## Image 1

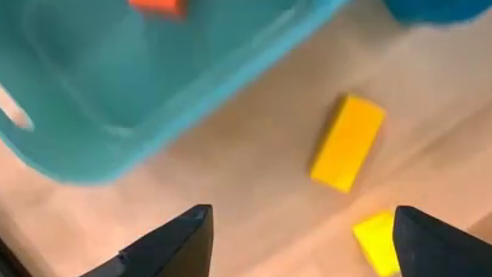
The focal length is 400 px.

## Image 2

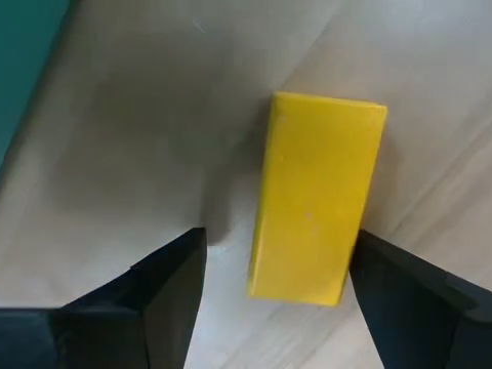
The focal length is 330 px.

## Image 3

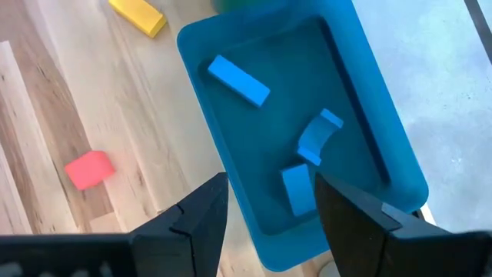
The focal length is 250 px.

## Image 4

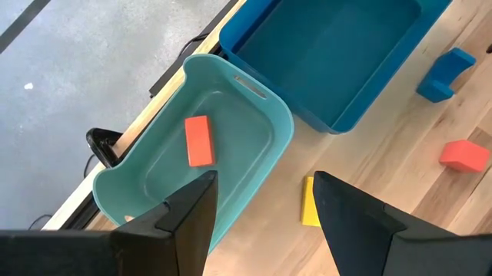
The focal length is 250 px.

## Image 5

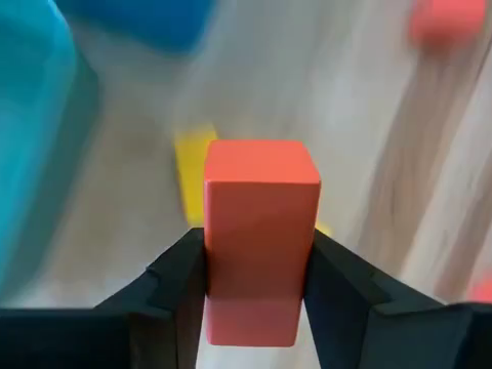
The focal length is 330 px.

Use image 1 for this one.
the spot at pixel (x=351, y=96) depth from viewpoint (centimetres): 25.9
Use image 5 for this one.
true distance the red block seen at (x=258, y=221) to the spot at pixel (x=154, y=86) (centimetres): 18.3
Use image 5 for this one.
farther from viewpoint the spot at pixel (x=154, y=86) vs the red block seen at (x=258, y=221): spot at pixel (x=154, y=86)
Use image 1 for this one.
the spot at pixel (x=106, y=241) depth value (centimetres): 28.3
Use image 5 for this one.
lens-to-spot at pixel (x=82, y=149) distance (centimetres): 22.7
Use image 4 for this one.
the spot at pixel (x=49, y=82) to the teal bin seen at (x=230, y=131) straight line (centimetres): 138.2
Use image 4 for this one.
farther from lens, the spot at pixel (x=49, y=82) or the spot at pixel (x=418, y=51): spot at pixel (x=49, y=82)
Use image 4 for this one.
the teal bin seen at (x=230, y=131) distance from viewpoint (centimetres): 33.2
